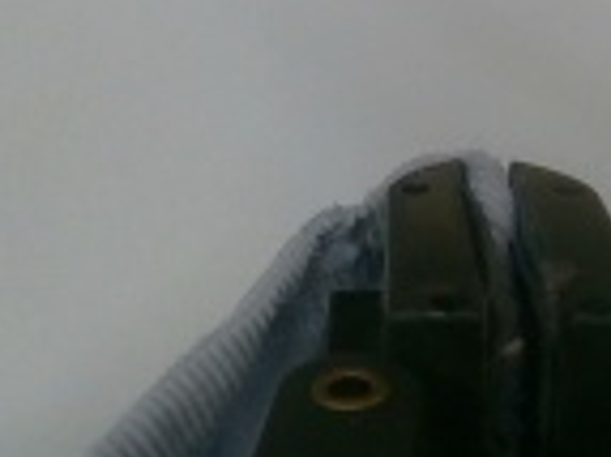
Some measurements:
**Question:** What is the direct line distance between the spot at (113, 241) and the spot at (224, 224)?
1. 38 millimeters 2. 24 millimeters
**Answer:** 2. 24 millimeters

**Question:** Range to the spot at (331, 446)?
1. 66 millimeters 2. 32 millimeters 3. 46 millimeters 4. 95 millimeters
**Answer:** 1. 66 millimeters

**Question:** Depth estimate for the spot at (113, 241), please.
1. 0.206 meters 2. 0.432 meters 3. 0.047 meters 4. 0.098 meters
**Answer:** 1. 0.206 meters

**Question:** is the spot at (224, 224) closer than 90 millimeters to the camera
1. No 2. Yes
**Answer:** 1. No

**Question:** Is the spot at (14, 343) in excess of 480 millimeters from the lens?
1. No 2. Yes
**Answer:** 1. No

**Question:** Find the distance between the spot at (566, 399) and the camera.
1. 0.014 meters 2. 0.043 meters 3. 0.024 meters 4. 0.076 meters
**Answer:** 4. 0.076 meters

